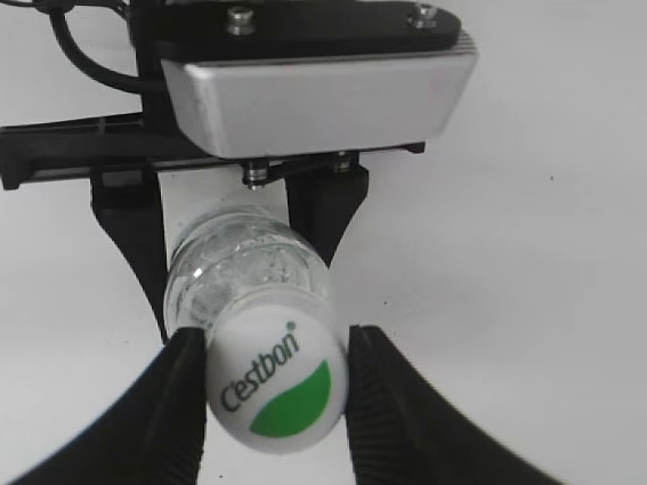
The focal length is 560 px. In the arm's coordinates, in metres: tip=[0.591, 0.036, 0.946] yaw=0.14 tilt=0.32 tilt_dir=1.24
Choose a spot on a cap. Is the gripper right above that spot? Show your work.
Cap: at (276, 388)
Spot straight below the gripper: (279, 370)
Offset right in the image ≈ -0.001 m
Offset up in the image ≈ -0.003 m
Image right, in the arm's axes = (cos(yaw), sin(yaw)) = (cos(0.14), sin(0.14)) = (0.990, 0.140)
Image up, in the arm's axes = (-sin(yaw), cos(yaw)) = (-0.140, 0.990)
Move = offset right * image right + offset up * image up = -0.001 * (0.990, 0.140) + (-0.003) * (-0.140, 0.990) = (-0.001, -0.003) m
New position = tip + move = (0.591, 0.036) + (-0.001, -0.003) = (0.590, 0.033) m
Length of the move = sqrt((-0.001)^2 + (-0.003)^2) = 0.003 m
Lined up (within 0.02 m)? 0.003 < 0.02, so yes
